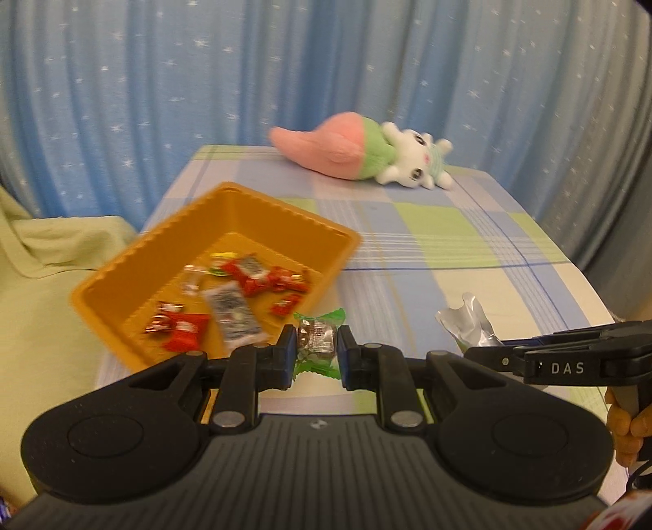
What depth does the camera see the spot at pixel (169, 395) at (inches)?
2.6 in
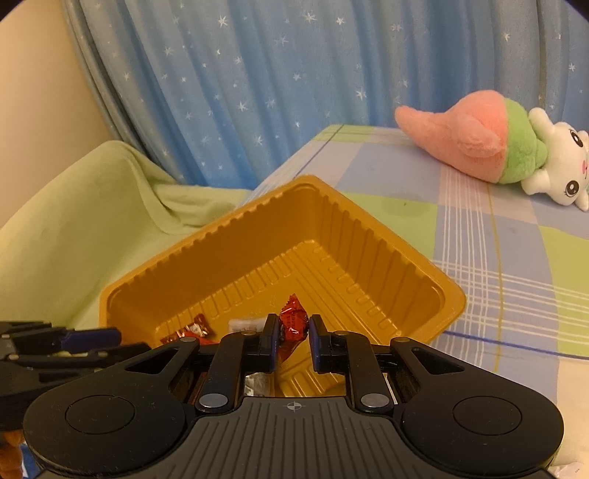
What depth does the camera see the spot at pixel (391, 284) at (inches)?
8.5 in
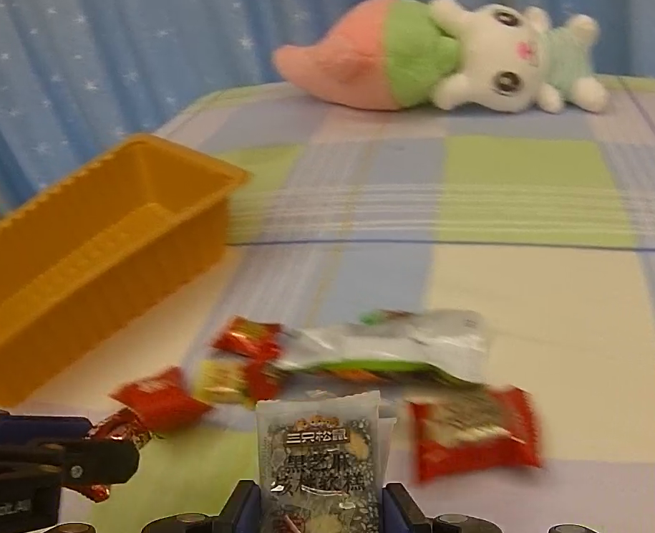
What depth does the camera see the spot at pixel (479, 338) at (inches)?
11.6 in
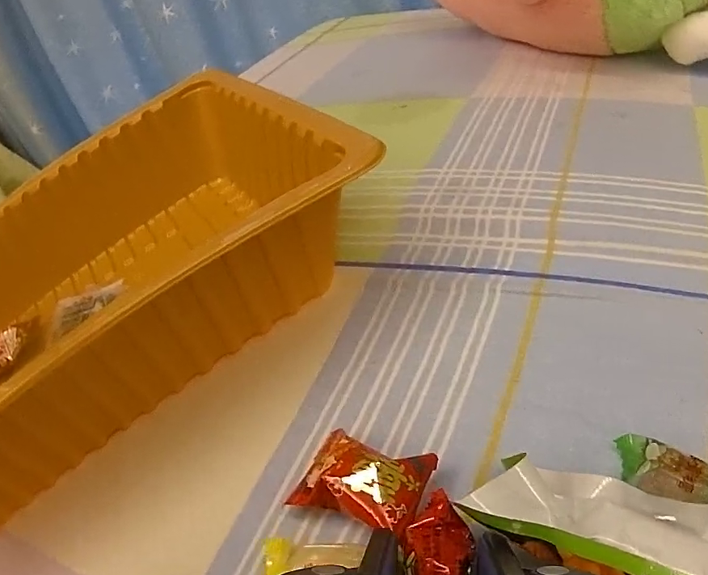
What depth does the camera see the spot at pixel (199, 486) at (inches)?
8.4 in
